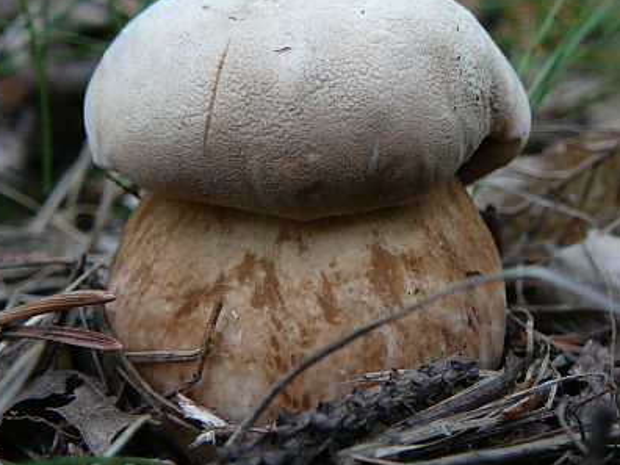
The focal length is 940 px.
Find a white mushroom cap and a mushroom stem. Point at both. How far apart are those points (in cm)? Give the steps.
White mushroom cap: at (304, 90), depth ≈ 15.5 cm
Mushroom stem: at (302, 295), depth ≈ 17.3 cm
Offset across the image ≈ 3.5 cm
Depth offset = 17.3 - 15.5 = 1.8 cm
Total distance = sqrt(offset across the image^2 + depth offset^2) = sqrt(3.5^2 + 1.8^2) = 3.9 cm
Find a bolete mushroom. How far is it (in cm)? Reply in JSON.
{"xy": [304, 174], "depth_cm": 15.9}
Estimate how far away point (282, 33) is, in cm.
15.8
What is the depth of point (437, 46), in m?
0.17
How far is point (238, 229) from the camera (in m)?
0.18
